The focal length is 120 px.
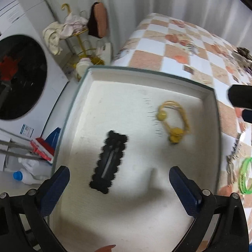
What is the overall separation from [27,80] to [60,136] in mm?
674

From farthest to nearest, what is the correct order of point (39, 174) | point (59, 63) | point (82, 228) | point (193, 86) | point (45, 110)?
point (59, 63)
point (45, 110)
point (39, 174)
point (193, 86)
point (82, 228)

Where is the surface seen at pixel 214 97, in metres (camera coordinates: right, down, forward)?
(0.144, -0.049, 0.153)

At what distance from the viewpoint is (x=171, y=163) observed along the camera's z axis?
149mm

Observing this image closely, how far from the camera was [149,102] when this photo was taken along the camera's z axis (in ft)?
0.594

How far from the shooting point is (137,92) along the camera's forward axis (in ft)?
0.619

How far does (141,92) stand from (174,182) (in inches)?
5.66

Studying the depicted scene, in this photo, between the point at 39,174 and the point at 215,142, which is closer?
the point at 215,142

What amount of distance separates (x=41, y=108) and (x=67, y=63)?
65.4 cm

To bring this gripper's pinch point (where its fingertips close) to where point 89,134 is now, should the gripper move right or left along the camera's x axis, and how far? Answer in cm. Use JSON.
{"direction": "left", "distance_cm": 4.7}

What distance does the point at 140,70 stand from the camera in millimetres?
167

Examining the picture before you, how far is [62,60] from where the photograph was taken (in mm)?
959

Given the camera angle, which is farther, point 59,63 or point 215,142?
point 59,63

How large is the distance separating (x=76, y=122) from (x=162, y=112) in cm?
12.7

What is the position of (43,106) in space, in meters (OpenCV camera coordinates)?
(-0.591, -0.152, 0.711)

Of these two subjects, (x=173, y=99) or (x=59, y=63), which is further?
(x=59, y=63)

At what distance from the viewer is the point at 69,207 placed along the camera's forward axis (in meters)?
0.133

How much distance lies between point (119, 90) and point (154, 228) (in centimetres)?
22.2

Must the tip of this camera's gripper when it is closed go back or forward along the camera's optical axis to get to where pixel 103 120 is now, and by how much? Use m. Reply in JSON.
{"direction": "forward", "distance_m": 0.047}

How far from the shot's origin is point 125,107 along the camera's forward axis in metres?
0.180

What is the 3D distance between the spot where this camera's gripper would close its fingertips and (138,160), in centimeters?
3.5

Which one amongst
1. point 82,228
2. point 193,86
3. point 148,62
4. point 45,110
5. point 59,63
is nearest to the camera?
point 82,228

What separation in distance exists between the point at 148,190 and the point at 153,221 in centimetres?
5.2

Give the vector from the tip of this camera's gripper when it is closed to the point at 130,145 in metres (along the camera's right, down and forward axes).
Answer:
(0.014, -0.015, 0.032)

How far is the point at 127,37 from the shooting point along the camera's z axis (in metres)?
0.688

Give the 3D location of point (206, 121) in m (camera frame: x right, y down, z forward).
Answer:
(0.135, -0.009, 0.168)

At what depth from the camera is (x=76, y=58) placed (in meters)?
1.055
